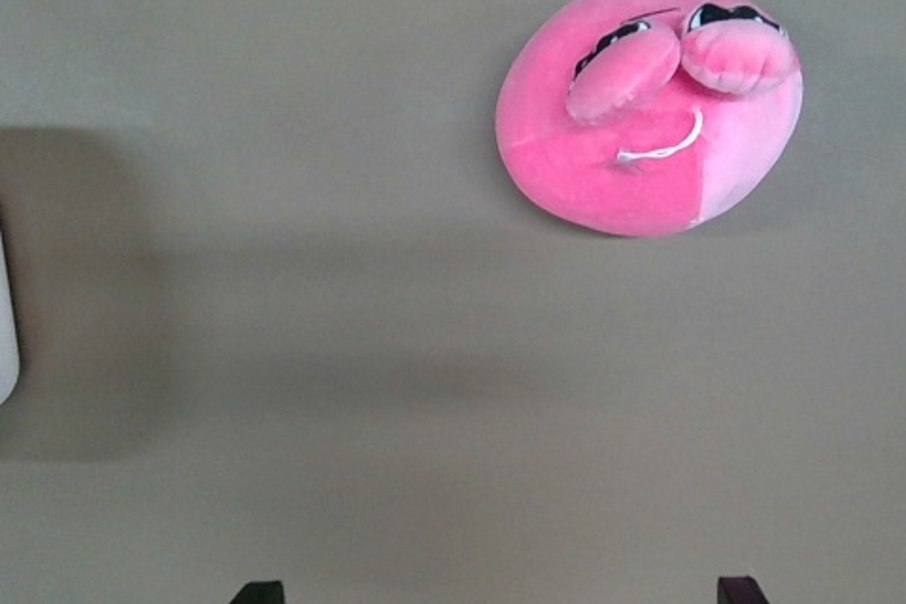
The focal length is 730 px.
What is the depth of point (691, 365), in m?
0.560
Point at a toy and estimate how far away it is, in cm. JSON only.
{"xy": [648, 138], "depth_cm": 39.3}
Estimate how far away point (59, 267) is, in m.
0.555
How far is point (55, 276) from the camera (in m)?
0.557
